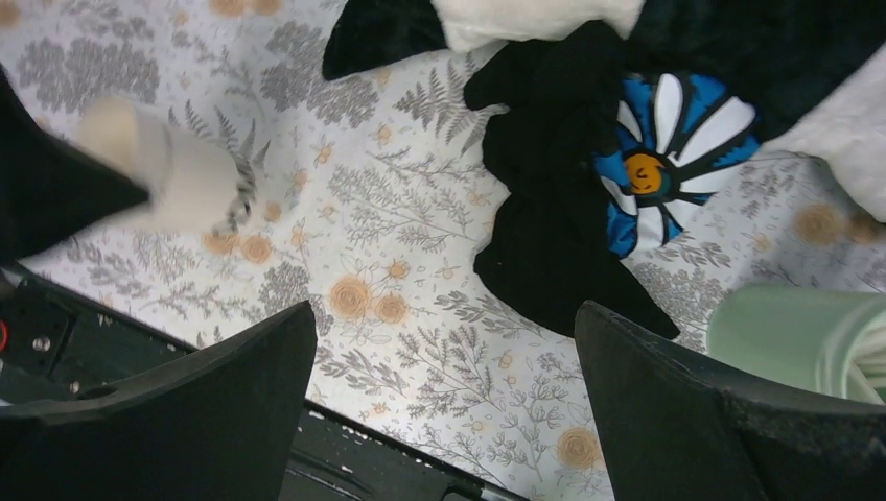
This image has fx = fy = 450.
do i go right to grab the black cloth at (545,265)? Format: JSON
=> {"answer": true}
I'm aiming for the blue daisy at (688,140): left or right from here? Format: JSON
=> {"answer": "right"}
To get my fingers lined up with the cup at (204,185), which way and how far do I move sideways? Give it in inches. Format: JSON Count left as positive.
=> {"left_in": 6.6}
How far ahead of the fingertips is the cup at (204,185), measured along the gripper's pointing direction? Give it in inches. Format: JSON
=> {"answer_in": 6.1}
